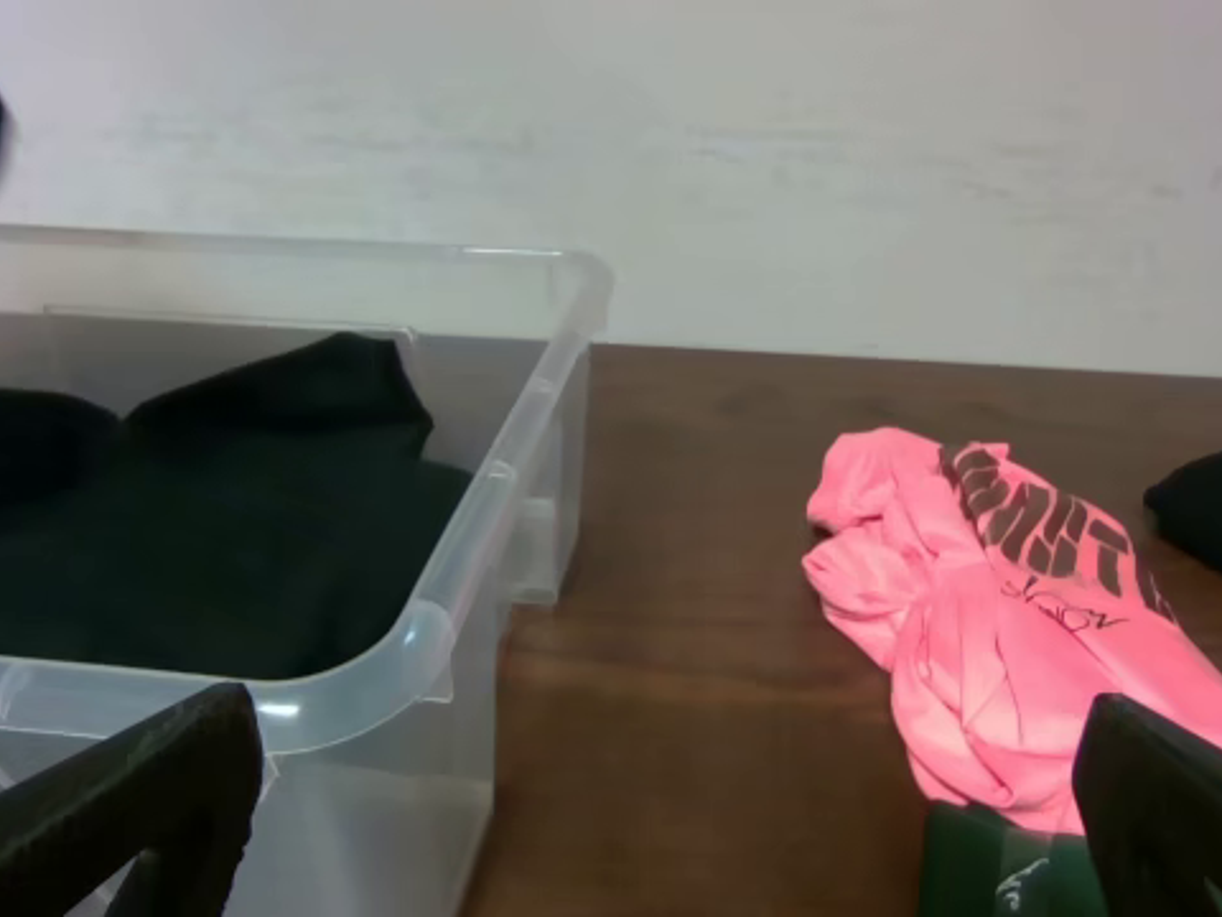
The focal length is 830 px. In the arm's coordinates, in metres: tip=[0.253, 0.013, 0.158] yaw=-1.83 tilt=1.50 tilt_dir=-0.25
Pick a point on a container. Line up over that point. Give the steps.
Container: at (105, 317)
Where the gripper would land: below the image
Gap right in the image ≈ -0.277 m
Gap up in the image ≈ 0.312 m
Image right, in the arm's axes = (cos(yaw), sin(yaw)) = (cos(-1.83), sin(-1.83)) = (-0.256, -0.967)
Image up, in the arm's axes = (-sin(yaw), cos(yaw)) = (0.967, -0.256)
Move = gap right · image right + gap up · image up = -0.277 · (-0.256, -0.967) + 0.312 · (0.967, -0.256) = (0.373, 0.188) m
Goal = tip + move = (0.253, 0.013) + (0.373, 0.188) = (0.626, 0.201) m
Length of the move = √(0.373² + 0.188²) = 0.418 m
Lined up before the move (within 0.02 m)? 0.418 ≥ 0.02, so no
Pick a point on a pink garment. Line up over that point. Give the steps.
Pink garment: at (976, 574)
Where the gripper would land: below the image
Gap right in the image ≈ 0.119 m
Gap up in the image ≈ 0.201 m
Image right, in the arm's axes = (cos(yaw), sin(yaw)) = (cos(-1.83), sin(-1.83)) = (-0.256, -0.967)
Image up, in the arm's axes = (-sin(yaw), cos(yaw)) = (0.967, -0.256)
Move = gap right · image right + gap up · image up = 0.119 · (-0.256, -0.967) + 0.201 · (0.967, -0.256) = (0.164, -0.167) m
Goal = tip + move = (0.253, 0.013) + (0.164, -0.167) = (0.417, -0.154) m
Length of the move = √(0.164² + (-0.167)²) = 0.234 m
Lined up before the move (within 0.02 m)? 0.234 ≥ 0.02, so no
